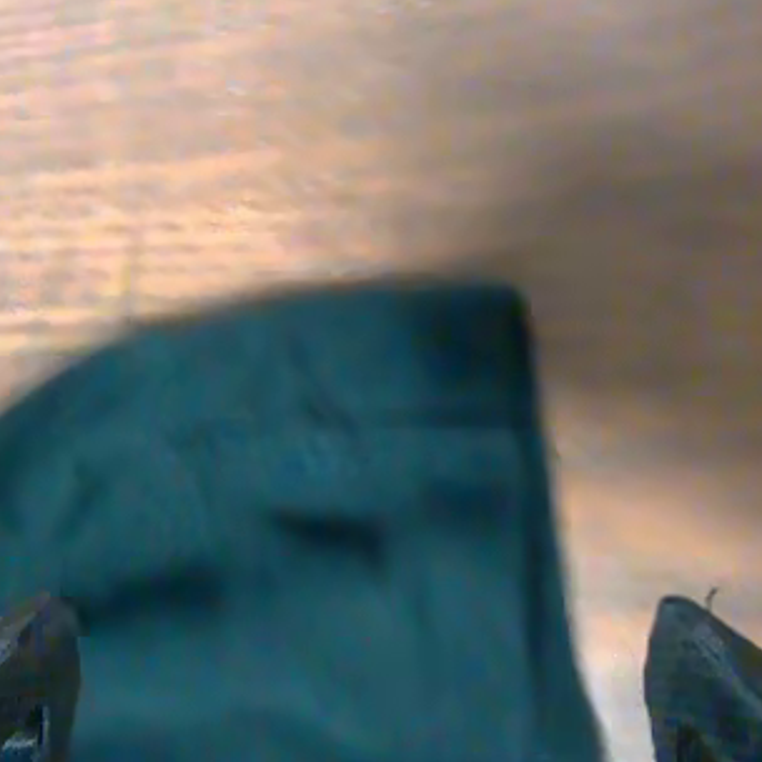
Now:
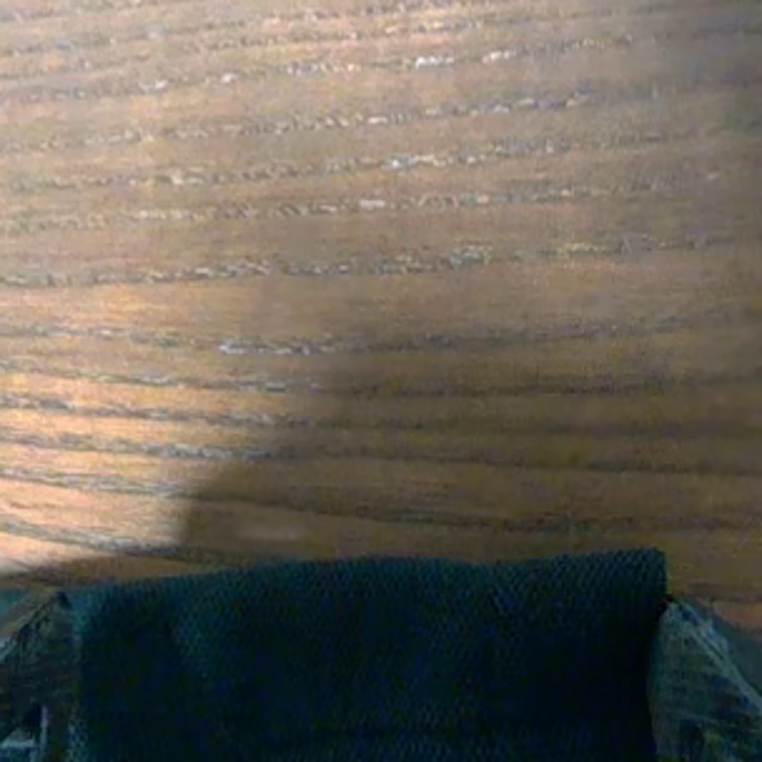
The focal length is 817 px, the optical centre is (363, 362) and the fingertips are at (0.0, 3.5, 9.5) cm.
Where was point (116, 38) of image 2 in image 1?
[186, 5]
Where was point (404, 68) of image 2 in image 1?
[369, 13]
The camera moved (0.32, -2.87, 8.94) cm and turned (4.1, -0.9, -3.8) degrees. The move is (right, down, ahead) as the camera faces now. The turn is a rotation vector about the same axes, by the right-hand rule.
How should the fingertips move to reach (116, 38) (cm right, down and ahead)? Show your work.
In image 1: (186, 5)
Lens distortion: small
Corrected for the turn = (186, 5) rotated by (-4.1, 0.9, 3.8) degrees = (226, 63)
Parallax in x = 226 - 116 = 110 px
Pixels from centre = 226 - 363 = -137 px
Depth = (focal length · move right - pixels from centre · move ahead) / parallax = (817 · 0.32 - (-137) · 8.94) / 110 = (261.44 - (-1224.78)) / 110 = 1486.22 / 110 = 13.5 cm
Right of the camera = (x - centre x) · depth / focal length = (116 - 363) · 13.5 / 817 = -4.1 cm
Down from the camera = (y - centre y) · depth / focal length = (38 - 362) · 13.5 / 817 = -5.4 cm
Offset = (right, down, depth) - fingertips = (-4.1, -5.4, 13.5) - (0.0, 3.5, 9.5) = (-4.1, -8.9, 4.0) cm
Would the fingertips close on that exact spot? no
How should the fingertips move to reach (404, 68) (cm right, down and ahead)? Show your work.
In image 1: (369, 13)
Lens distortion: small
Corrected for the turn = (369, 13) rotated by (-4.1, 0.9, 3.8) degrees = (402, 82)
Parallax in y = 82 - 68 = 14 px
Pixels from centre = 82 - 362 = -280 px
Depth = (focal length · move down - pixels from centre · move ahead) / parallax = (817 · (-2.87) - (-280) · 8.94) / 14 = (-2344.79 - (-2503.2)) / 14 = 158.41 / 14 = 11.3 cm
Right of the camera = (x - centre x) · depth / focal length = (404 - 363) · 11.3 / 817 = 0.6 cm
Down from the camera = (y - centre y) · depth / focal length = (68 - 362) · 11.3 / 817 = -4.1 cm
Offset = (right, down, depth) - fingertips = (0.6, -4.1, 11.3) - (0.0, 3.5, 9.5) = (0.6, -7.6, 1.8) cm
Would the fingertips close on that exact spot? no
